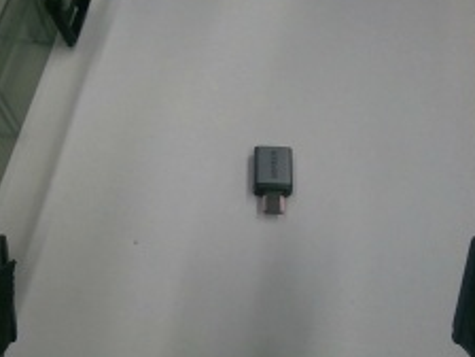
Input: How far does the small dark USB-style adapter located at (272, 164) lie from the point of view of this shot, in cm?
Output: 17.3
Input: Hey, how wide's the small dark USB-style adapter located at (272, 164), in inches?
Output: 0.5
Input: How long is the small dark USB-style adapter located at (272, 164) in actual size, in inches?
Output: 1.0
